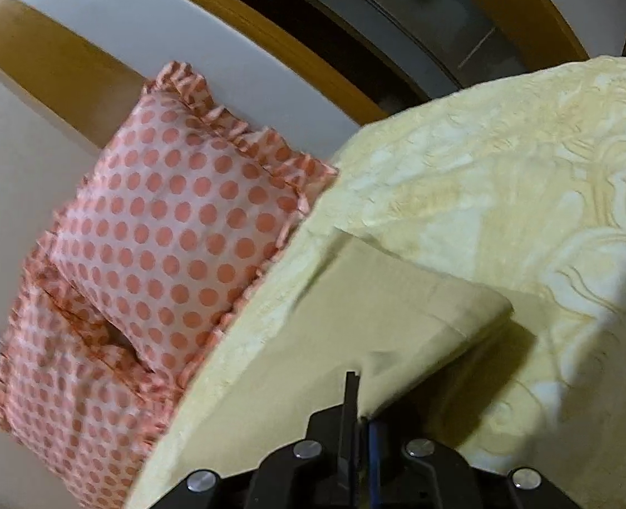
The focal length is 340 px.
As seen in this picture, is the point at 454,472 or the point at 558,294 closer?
the point at 454,472

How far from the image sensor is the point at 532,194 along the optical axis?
119 mm

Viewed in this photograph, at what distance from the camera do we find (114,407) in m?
0.508

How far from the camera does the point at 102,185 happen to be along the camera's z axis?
48.4 centimetres

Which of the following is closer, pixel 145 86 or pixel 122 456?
pixel 122 456

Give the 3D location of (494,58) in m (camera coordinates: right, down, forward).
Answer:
(0.689, -0.833, 1.086)

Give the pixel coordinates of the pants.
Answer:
(394,313)

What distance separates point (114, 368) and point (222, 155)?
0.431 m

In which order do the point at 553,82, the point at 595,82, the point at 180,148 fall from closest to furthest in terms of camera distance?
1. the point at 595,82
2. the point at 553,82
3. the point at 180,148

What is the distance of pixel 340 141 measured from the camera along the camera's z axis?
0.687 meters

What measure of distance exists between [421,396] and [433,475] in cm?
4.2

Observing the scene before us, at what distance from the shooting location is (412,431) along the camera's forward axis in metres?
0.082

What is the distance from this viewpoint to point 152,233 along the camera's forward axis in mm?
458

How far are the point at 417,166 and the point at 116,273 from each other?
1.479ft

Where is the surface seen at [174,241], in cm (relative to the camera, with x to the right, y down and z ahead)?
(-19.6, -2.2, 45.5)

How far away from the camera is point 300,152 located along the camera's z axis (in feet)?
1.771

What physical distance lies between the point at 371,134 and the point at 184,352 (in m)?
0.412

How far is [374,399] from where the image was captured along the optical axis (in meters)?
0.093

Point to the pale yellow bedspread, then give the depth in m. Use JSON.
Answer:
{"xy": [586, 201], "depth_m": 0.092}
